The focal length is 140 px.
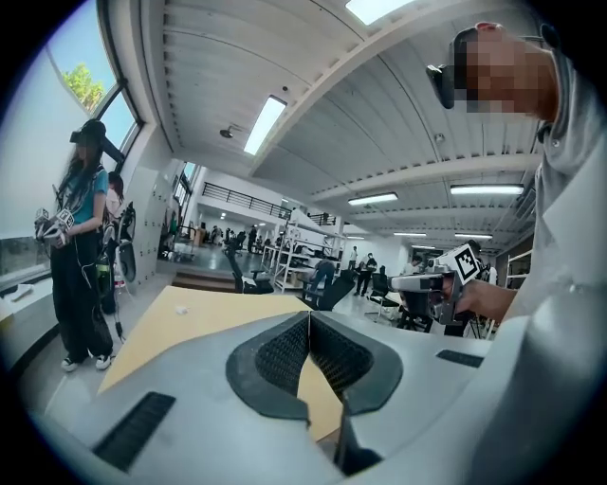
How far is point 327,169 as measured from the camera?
2.97 metres

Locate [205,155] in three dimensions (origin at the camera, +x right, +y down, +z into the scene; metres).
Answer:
(-2.462, -2.125, 2.760)

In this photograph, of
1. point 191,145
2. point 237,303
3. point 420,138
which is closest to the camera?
point 237,303

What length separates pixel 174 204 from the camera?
2.87m

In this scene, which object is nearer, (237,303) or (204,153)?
(237,303)

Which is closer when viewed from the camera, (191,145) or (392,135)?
(392,135)

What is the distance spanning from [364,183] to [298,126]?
6.084ft

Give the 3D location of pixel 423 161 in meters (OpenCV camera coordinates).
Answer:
(2.036, -1.416, 1.886)

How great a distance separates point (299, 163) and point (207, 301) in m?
3.10

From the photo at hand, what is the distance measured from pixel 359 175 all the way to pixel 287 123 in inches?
77.25

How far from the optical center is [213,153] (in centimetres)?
279.5

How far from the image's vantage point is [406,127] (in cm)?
141.9

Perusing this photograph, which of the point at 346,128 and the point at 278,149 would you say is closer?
the point at 346,128

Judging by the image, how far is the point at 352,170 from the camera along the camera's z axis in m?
2.83

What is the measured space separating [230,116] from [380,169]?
2.87 metres

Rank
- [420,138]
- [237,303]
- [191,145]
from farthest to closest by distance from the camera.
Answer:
[191,145] → [420,138] → [237,303]

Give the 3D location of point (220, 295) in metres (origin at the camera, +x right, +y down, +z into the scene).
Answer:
(-0.591, 0.363, 0.872)

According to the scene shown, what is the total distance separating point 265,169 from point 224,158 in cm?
108.6

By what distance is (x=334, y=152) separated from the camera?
2370mm

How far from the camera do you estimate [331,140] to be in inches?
82.83

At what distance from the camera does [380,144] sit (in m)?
1.90

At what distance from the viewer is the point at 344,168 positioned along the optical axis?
2.79m

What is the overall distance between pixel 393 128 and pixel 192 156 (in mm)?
4159
